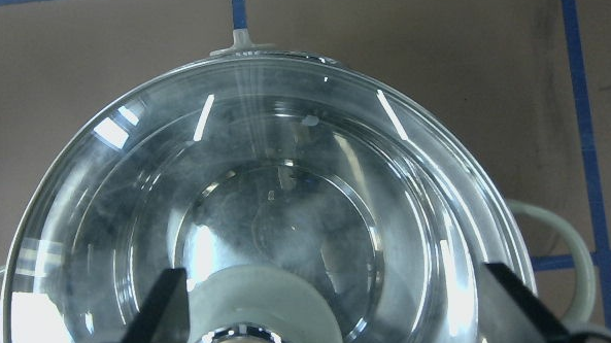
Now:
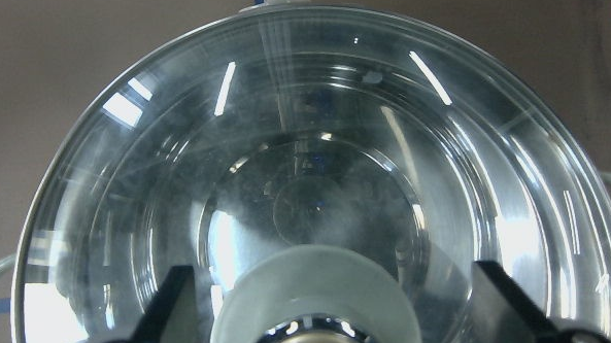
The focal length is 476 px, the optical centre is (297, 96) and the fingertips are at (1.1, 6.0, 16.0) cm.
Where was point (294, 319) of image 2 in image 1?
[232, 326]
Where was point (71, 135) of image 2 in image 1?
[62, 155]
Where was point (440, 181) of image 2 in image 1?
[395, 207]
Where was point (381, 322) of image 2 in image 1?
[307, 336]
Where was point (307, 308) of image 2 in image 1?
[244, 317]
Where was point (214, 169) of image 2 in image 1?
[192, 188]
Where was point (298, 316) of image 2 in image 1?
[235, 323]
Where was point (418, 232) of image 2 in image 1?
[374, 253]
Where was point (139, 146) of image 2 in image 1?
[124, 166]
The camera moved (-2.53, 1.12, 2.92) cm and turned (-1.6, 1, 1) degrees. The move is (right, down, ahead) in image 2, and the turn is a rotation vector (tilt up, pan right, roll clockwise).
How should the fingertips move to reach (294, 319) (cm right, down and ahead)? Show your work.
Match in image 1: (232, 326)
Lens distortion: small
With the camera's turn undone = (232, 326) rotated by (1.6, -1, -1) degrees = (228, 312)
Disparity in x = 228 - 294 = -66 px
Pixels from centre = 228 - 297 = -69 px
Depth = (focal length * move right - pixels from centre * move ahead) / disparity = (476 * (-2.53) - (-69) * 2.92) / (-66) = (-1204.28 - (-201.48)) / (-66) = -1002.8 / (-66) = 15.2 cm
Right of the camera = (x - centre x) * depth / focal length = (294 - 297) * 15.2 / 476 = -0.1 cm
Down from the camera = (y - centre y) * depth / focal length = (319 - 96) * 15.2 / 476 = 7.1 cm
Offset = (right, down, depth) - fingertips = (-0.1, 7.1, 15.2) - (1.1, 6.0, 16.0) = (-1.2, 1.1, -0.8) cm
Is that point where the fingertips would close? yes
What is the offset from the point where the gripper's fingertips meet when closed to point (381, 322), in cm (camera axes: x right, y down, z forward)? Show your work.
Match in image 1: (307, 336)
Lens distortion: small
With the camera's turn undone = (307, 336) rotated by (1.6, -1, -1) degrees = (303, 319)
Disparity in x = 303 - 381 = -78 px
Pixels from centre = 303 - 297 = 6 px
Depth = (focal length * move right - pixels from centre * move ahead) / disparity = (476 * (-2.53) - 6 * 2.92) / (-78) = (-1204.28 - 17.52) / (-78) = -1221.8 / (-78) = 15.7 cm
Right of the camera = (x - centre x) * depth / focal length = (381 - 297) * 15.7 / 476 = 2.8 cm
Down from the camera = (y - centre y) * depth / focal length = (322 - 96) * 15.7 / 476 = 7.5 cm
Offset = (right, down, depth) - fingertips = (2.8, 7.5, 15.7) - (1.1, 6.0, 16.0) = (1.7, 1.5, -0.3) cm
Is that point where the fingertips would close? maybe
